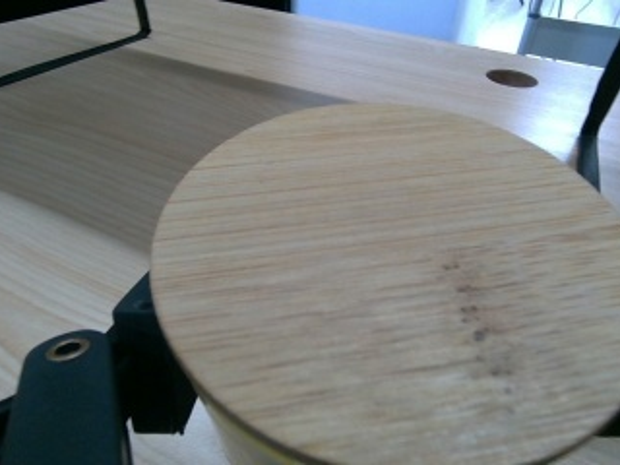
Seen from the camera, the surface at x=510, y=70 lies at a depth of 42.6 cm.
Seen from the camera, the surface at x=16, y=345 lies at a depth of 17.0 cm.
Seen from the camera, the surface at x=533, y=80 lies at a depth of 40.9 cm.
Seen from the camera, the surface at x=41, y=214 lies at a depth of 23.3 cm.
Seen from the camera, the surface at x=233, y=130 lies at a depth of 31.0 cm.
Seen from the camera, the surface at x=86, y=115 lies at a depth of 32.5 cm.
